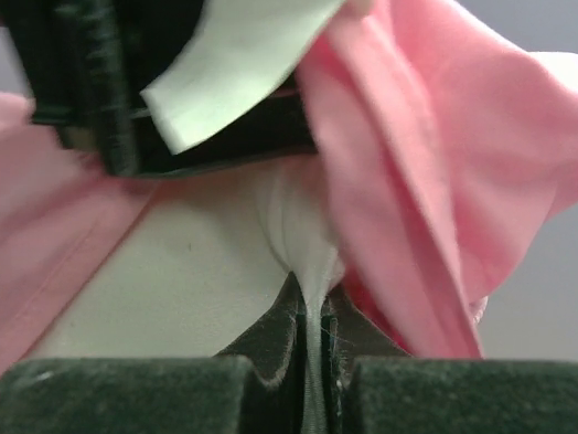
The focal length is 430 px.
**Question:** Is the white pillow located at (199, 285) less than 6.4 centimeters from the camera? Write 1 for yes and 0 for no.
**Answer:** 0

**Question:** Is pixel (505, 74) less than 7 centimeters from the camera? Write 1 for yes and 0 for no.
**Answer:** 0

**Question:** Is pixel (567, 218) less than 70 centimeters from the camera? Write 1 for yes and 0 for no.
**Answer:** 1

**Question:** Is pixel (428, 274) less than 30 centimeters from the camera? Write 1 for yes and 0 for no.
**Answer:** 1

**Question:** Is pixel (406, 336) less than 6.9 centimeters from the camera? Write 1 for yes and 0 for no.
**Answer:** 0

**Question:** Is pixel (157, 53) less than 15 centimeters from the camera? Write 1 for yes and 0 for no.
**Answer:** 1

